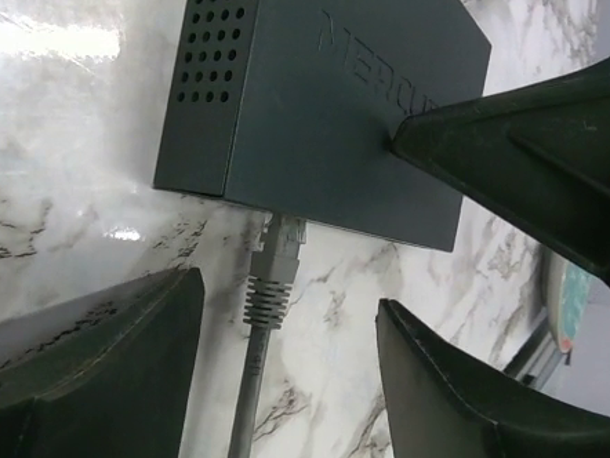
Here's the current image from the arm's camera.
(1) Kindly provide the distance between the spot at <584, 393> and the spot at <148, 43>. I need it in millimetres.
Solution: Around 792 mm.
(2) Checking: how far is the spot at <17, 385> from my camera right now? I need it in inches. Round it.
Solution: Around 3 in.
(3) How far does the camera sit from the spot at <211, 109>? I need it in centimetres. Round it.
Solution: Around 13 cm.
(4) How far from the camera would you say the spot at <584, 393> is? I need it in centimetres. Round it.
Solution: Around 74 cm.
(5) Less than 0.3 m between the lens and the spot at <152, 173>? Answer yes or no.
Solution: Yes.
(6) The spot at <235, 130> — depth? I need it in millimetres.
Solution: Around 123 mm.
